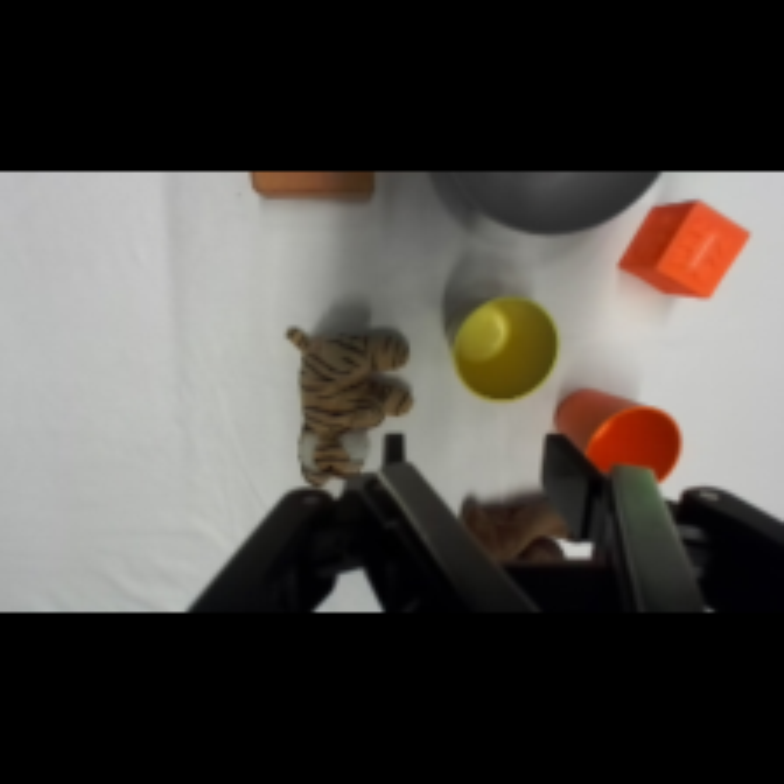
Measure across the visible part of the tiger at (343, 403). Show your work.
True span ≈ 9.7 cm
Edges: (303, 408), (411, 396)
Span in pixels = √((411 - 303)² + (408 - 396)²) = 109 px
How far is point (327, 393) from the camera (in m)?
0.34
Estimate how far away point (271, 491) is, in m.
0.43
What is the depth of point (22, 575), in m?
0.43
